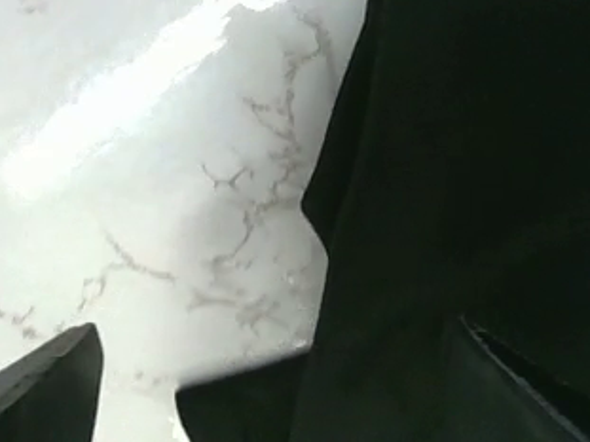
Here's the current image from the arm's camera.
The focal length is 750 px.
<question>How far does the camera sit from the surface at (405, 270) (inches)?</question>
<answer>7 in</answer>
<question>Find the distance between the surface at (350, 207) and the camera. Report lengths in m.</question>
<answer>0.17 m</answer>
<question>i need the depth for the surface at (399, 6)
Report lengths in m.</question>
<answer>0.16 m</answer>
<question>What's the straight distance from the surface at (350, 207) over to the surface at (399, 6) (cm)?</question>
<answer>4 cm</answer>
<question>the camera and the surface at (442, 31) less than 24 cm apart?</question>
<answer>yes</answer>
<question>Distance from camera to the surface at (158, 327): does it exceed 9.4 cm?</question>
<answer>yes</answer>
